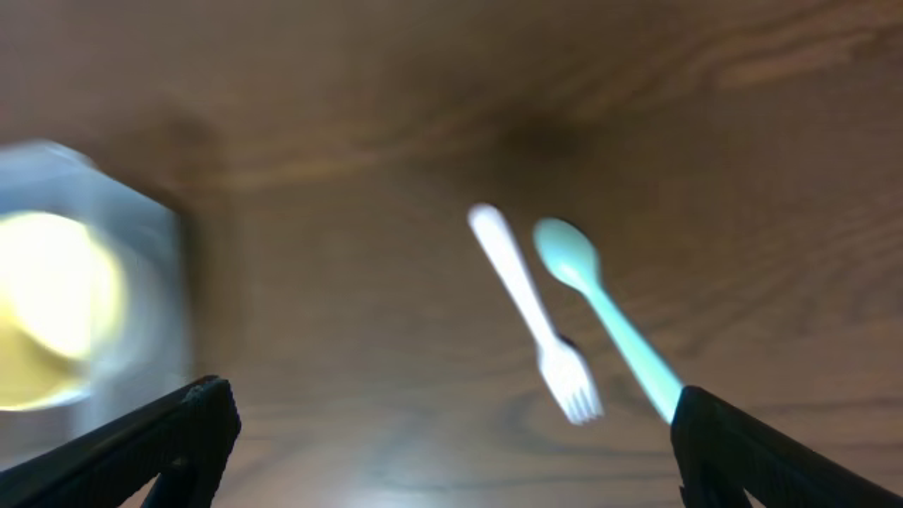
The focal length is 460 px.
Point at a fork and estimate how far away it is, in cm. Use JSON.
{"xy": [566, 373], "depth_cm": 30.0}
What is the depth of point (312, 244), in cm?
33.5
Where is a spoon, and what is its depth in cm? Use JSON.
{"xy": [566, 249], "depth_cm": 31.0}
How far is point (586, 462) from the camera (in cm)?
29.2
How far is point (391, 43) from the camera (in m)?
0.36
